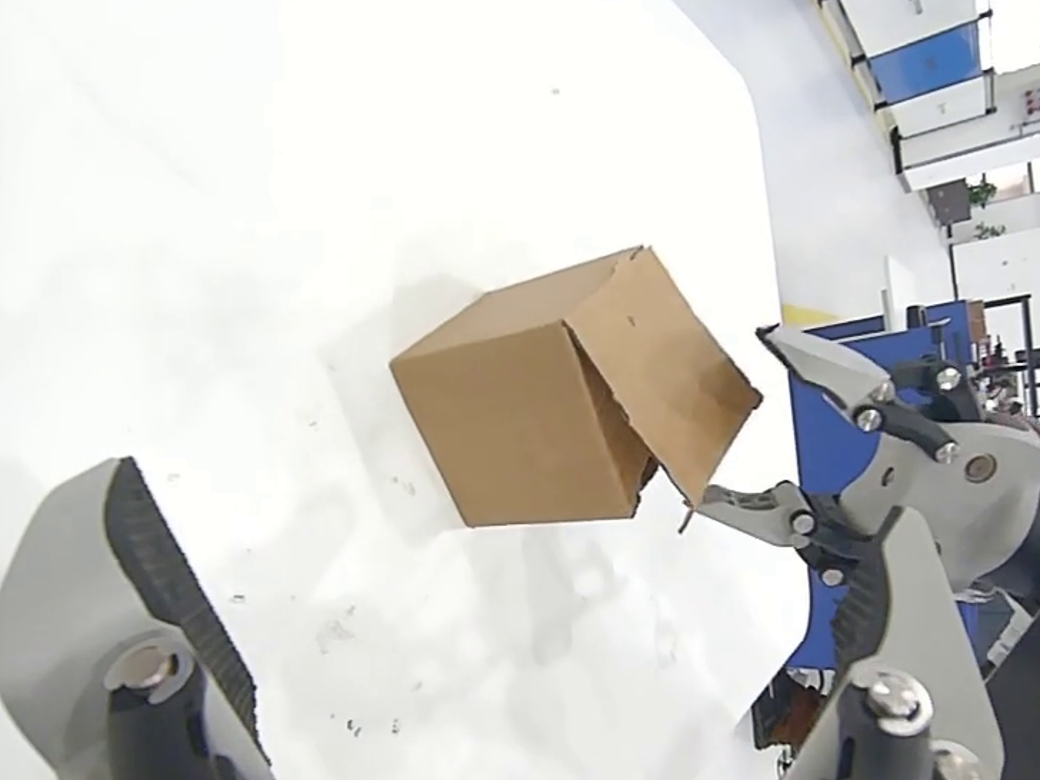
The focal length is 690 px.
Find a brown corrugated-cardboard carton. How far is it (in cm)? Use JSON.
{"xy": [549, 399], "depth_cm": 24.2}
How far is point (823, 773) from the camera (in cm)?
8.1
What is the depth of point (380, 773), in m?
0.25
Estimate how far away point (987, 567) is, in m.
0.26
